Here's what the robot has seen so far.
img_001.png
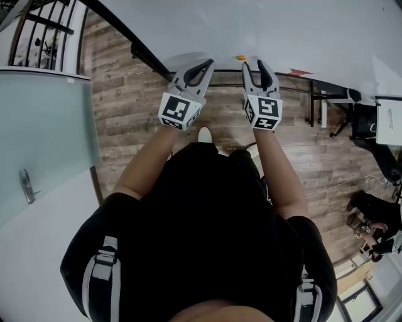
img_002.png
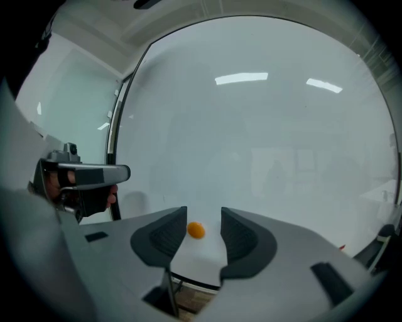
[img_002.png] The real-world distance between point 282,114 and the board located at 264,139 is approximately 5 cm.
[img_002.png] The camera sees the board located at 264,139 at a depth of 12 cm.
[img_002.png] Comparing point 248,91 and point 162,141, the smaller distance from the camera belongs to point 248,91.
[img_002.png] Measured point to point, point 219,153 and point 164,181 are 12 cm apart.
